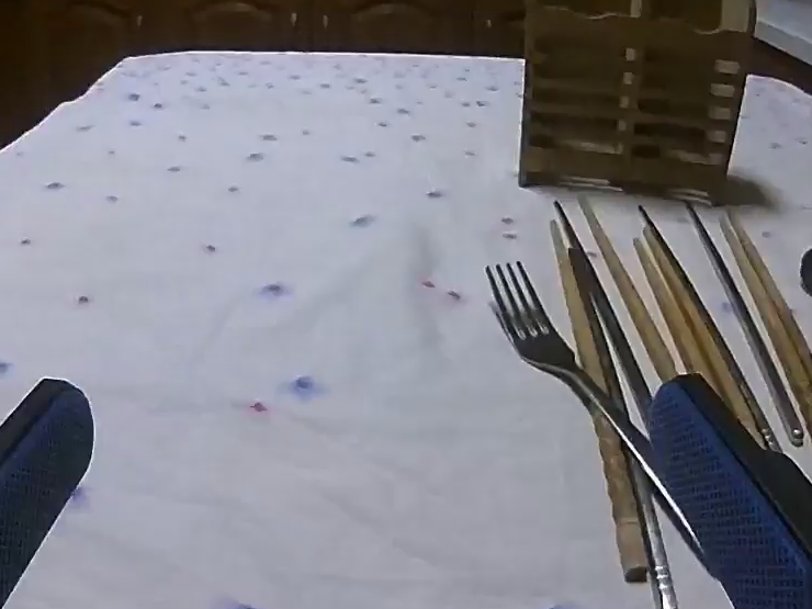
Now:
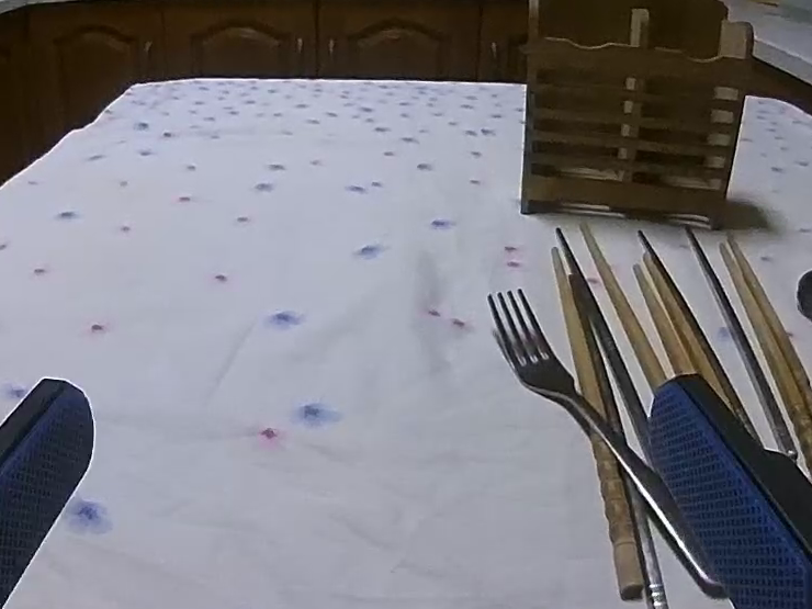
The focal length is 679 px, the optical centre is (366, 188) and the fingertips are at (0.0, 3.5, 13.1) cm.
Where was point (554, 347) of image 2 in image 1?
[554, 321]
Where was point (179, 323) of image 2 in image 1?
[166, 294]
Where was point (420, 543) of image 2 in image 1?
[414, 522]
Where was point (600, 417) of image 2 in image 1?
[601, 392]
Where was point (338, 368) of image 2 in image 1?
[329, 339]
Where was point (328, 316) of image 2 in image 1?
[319, 287]
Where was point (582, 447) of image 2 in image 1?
[582, 421]
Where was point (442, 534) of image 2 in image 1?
[437, 513]
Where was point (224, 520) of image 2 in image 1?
[207, 498]
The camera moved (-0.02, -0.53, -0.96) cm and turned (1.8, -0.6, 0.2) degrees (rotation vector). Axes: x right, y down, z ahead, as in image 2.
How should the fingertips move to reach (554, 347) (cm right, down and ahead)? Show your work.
Match in image 1: (554, 321)
Lens distortion: small
With the camera's turn undone = (554, 321) rotated by (-1.8, 0.6, -0.2) degrees = (563, 343)
Shift in x = 563 - 554 = 9 px, too small to triangulate
Depth ≈ 30.1 cm
Right of the camera ≈ 8.7 cm
Down from the camera ≈ 7.4 cm
From the fingertips = (right, down, depth) - fingertips = (8.7, 7.4, 30.1) - (0.0, 3.5, 13.1) = (8.7, 3.9, 17.0) cm
Between the fingers? no
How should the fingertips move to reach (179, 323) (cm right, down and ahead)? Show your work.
Match in image 1: (166, 294)
Lens distortion: small
With the camera's turn undone = (166, 294) rotated by (-1.8, 0.6, -0.2) degrees = (173, 316)
Shift in y = 316 - 323 = -7 px, too small to triangulate
Depth ≈ 31.5 cm
Right of the camera ≈ -9.1 cm
Down from the camera ≈ 6.5 cm
From the fingertips = (right, down, depth) - fingertips = (-9.1, 6.5, 31.5) - (0.0, 3.5, 13.1) = (-9.1, 3.0, 18.4) cm
Between the fingers? no
